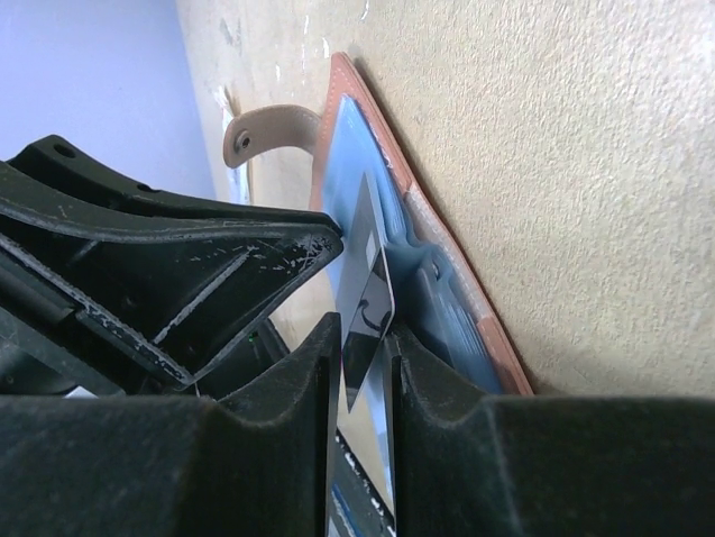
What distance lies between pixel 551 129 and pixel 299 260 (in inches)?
4.32

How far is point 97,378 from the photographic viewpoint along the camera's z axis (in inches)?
6.21

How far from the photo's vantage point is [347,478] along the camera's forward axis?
0.295 metres

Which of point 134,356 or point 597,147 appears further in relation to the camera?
point 134,356

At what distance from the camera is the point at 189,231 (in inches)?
6.21

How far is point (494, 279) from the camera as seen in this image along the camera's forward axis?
11.1cm

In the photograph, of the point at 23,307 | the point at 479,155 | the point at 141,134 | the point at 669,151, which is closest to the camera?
the point at 669,151

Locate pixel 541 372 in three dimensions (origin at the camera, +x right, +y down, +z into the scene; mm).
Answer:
(44, 25, 103)

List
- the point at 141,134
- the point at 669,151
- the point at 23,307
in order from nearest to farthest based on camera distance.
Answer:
the point at 669,151, the point at 23,307, the point at 141,134

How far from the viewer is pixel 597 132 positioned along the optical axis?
0.248 feet

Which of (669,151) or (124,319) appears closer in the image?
(669,151)

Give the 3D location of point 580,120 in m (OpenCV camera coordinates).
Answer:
(0.040, -0.027, 0.078)

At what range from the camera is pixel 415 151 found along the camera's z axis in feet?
0.428

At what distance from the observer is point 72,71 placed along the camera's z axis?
1.800 feet

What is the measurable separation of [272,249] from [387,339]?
0.229ft

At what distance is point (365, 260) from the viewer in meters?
0.151

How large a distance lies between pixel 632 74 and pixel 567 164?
19 mm

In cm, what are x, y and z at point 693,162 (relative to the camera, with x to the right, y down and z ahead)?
(4.9, -1.5, 6.3)

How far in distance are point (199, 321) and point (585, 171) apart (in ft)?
0.478

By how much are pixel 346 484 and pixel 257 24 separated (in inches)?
11.63

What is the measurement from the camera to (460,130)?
110mm

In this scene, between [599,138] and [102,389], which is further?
[102,389]

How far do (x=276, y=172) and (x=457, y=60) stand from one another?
0.653 feet
